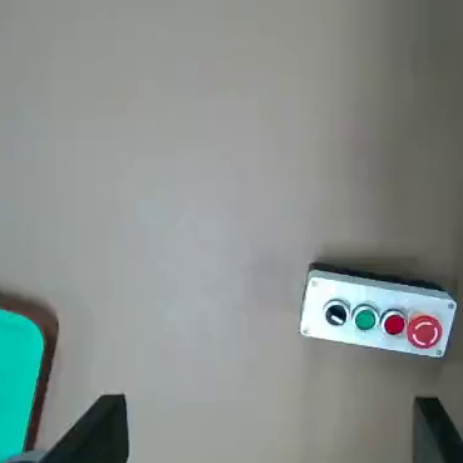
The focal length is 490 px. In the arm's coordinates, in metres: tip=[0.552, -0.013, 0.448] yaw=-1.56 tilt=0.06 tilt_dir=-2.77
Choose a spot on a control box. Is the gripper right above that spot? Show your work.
Control box: at (351, 308)
Going straight down, the gripper lands at: (291, 221)
Offset right in the picture ≈ 0.069 m
Offset up in the picture ≈ -0.091 m
Picture right, in the arm's axes = (cos(yaw), sin(yaw)) = (cos(-1.56), sin(-1.56)) = (0.011, -1.000)
Picture up, in the arm's axes = (-sin(yaw), cos(yaw)) = (1.000, 0.011)
Move = offset right * picture right + offset up * picture up = 0.069 * (0.011, -1.000) + (-0.091) * (1.000, 0.011) = (-0.090, -0.070) m
New position = tip + move = (0.552, -0.013) + (-0.090, -0.070) = (0.462, -0.083) m
Distance to move = sqrt((-0.090)^2 + (-0.070)^2) = 0.114 m
Lined up (within 0.02 m)? 0.114 >= 0.02, so no
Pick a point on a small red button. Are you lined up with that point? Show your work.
Small red button: at (424, 333)
Going straight down, the gripper lands at: (291, 221)
Offset right in the picture ≈ 0.150 m
Offset up in the picture ≈ -0.117 m
Picture right, in the arm's axes = (cos(yaw), sin(yaw)) = (cos(-1.56), sin(-1.56)) = (0.011, -1.000)
Picture up, in the arm's axes = (-sin(yaw), cos(yaw)) = (1.000, 0.011)
Move = offset right * picture right + offset up * picture up = 0.150 * (0.011, -1.000) + (-0.117) * (1.000, 0.011) = (-0.115, -0.151) m
New position = tip + move = (0.552, -0.013) + (-0.115, -0.151) = (0.437, -0.164) m
Distance to move = sqrt((-0.115)^2 + (-0.151)^2) = 0.190 m
Lined up (within 0.02 m)? 0.190 >= 0.02, so no
